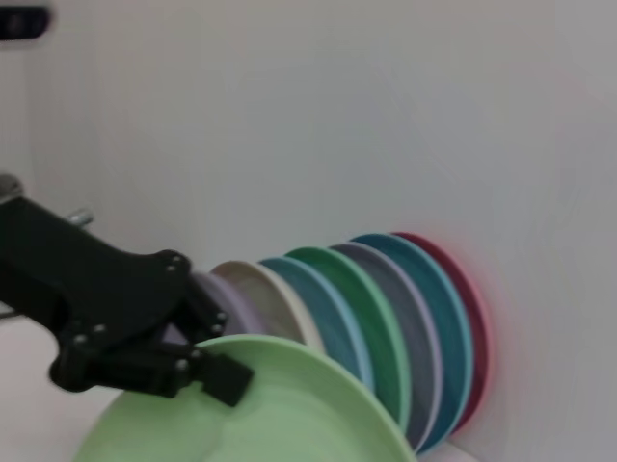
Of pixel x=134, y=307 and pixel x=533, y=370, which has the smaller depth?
Pixel x=134, y=307.
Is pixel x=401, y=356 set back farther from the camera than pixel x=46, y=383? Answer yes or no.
No.
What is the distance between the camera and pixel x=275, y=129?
Approximately 66cm.
